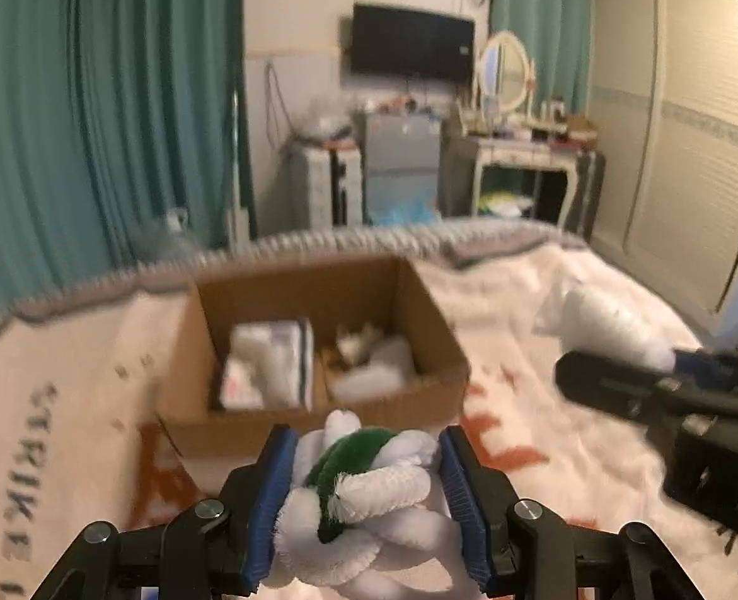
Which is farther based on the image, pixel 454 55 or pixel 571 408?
pixel 454 55

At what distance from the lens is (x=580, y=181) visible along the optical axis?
2.13 meters

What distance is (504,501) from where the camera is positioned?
7.5 centimetres

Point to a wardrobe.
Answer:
(691,153)

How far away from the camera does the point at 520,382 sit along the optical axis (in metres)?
0.40

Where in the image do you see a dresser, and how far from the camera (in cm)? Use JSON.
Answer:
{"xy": [521, 153], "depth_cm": 192.7}

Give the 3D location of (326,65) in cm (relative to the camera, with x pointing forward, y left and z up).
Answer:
(182.0, 22.0, 126.9)

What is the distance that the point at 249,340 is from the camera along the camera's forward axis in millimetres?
350

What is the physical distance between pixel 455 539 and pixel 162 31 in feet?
7.58

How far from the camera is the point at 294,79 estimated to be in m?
1.81

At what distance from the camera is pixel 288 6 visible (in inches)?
62.90

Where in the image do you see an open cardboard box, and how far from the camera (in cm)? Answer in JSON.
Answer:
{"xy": [219, 418], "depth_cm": 21.9}

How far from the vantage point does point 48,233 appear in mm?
1172

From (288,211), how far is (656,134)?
2.33 metres

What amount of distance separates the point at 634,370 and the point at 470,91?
2394mm

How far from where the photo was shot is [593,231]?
2.44m

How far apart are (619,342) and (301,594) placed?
0.764 ft

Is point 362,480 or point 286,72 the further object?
point 286,72

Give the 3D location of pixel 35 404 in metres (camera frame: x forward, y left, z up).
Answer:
(0.330, 0.407, -0.115)

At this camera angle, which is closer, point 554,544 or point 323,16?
point 554,544
